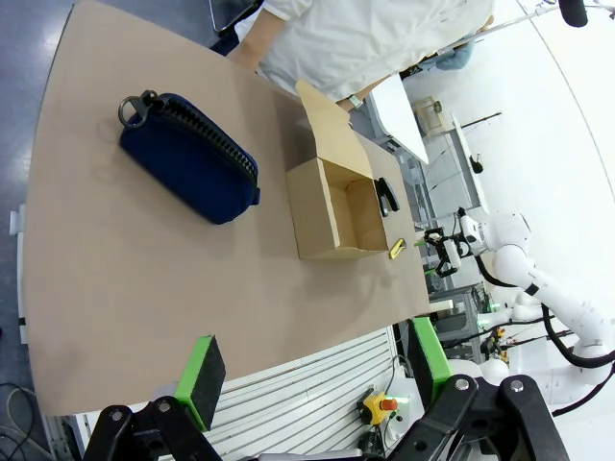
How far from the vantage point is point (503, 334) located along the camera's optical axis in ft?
9.468

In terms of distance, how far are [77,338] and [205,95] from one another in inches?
17.78

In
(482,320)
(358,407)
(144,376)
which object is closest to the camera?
(144,376)

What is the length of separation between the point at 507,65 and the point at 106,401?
194.45 inches

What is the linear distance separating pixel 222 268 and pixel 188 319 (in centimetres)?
10.2

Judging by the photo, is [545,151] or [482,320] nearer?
[482,320]

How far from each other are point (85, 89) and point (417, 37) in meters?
0.732

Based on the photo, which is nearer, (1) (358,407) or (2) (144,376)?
(2) (144,376)

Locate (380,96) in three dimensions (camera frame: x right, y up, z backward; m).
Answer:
(0.308, 0.594, -1.389)

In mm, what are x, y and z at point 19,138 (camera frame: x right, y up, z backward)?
(-1075, 361, -944)

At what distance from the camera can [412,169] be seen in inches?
163.96

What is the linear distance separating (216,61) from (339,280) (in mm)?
533

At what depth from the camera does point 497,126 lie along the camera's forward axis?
3.750 metres

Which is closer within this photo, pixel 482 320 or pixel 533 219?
pixel 482 320

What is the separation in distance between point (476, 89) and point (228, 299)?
454.4 cm

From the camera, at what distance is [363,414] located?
930 mm

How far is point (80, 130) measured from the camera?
1.212 feet

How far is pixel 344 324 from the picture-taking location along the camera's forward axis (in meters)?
0.740

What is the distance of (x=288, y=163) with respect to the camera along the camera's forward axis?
72.4cm

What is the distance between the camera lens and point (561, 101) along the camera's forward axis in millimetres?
3230

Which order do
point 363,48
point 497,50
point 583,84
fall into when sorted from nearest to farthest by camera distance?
1. point 363,48
2. point 583,84
3. point 497,50

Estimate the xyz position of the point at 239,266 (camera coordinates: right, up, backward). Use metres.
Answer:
(-0.108, -0.049, -0.545)

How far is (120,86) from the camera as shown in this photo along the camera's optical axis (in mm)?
432
